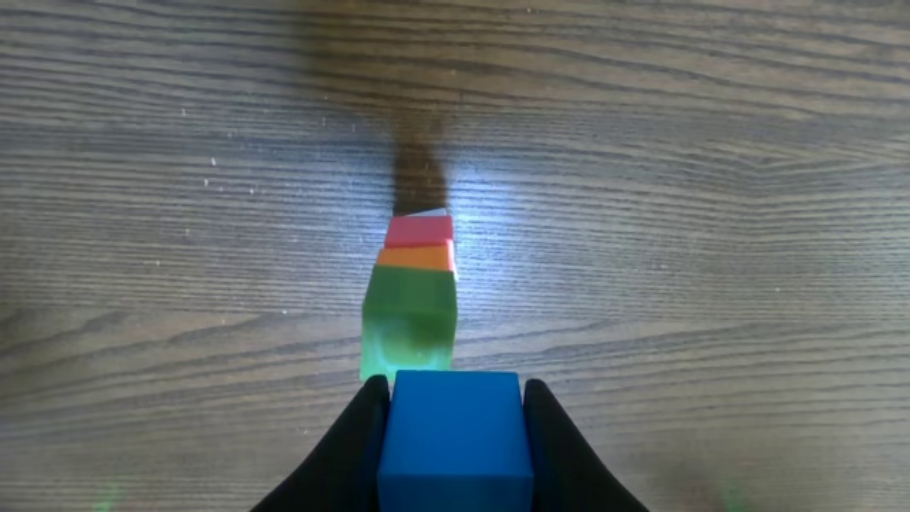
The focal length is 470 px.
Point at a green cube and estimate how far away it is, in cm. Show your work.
Position in the image: (410, 320)
Edge pixels: (363, 322), (456, 326)
Apparent span = sqrt((456 - 363)^2 + (326 - 322)^2) = 93 px
Actual span: about 2.6 cm
Distance = focal length * actual span / apparent span = 470 * 2.6 / 93 = 13.1 cm
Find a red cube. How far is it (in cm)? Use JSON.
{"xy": [420, 229], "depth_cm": 18.9}
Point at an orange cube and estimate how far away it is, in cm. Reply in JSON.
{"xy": [415, 259], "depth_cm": 15.7}
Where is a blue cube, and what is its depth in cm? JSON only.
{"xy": [455, 444], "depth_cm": 8.2}
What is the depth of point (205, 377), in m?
0.26
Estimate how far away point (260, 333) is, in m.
0.25
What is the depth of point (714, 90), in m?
0.20
